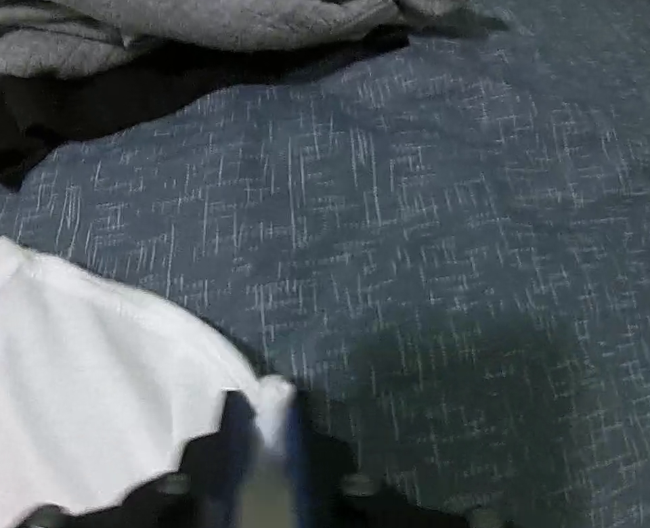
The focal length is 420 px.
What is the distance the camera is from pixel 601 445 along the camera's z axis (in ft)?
0.35

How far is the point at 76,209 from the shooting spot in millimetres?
155

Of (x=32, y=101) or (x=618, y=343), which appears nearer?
(x=618, y=343)

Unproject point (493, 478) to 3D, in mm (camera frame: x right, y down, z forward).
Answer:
(53, 62, 106)

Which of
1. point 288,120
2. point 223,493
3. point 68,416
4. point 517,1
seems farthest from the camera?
point 517,1

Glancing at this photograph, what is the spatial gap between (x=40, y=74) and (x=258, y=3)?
0.372ft

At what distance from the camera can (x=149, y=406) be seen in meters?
0.11

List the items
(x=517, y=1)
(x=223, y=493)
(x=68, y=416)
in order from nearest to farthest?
1. (x=223, y=493)
2. (x=68, y=416)
3. (x=517, y=1)

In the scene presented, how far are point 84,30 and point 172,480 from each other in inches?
7.82

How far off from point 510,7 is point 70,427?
0.33 m

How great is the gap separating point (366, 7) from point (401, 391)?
16.6 centimetres

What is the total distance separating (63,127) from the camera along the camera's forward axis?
168mm

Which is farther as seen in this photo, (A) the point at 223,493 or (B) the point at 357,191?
(B) the point at 357,191

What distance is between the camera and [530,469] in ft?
0.35

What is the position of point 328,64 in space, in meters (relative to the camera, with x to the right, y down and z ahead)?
(0.005, -0.099, 0.190)

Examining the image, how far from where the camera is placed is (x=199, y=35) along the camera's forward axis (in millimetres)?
155

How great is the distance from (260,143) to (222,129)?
0.068 ft

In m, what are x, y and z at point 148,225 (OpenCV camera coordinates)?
(-0.067, -0.016, 0.150)

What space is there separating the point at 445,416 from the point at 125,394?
0.10 m

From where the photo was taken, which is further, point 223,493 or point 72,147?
point 72,147

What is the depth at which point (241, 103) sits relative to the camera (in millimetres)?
180

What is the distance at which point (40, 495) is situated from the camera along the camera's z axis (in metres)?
0.10

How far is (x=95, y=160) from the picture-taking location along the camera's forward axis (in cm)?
16.8
